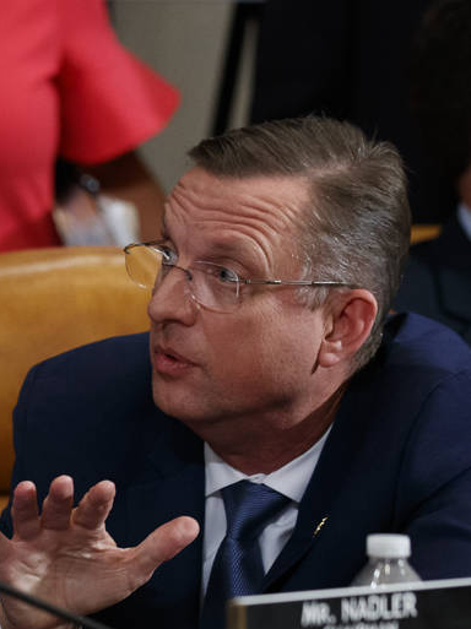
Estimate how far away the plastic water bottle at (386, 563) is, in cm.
280.2
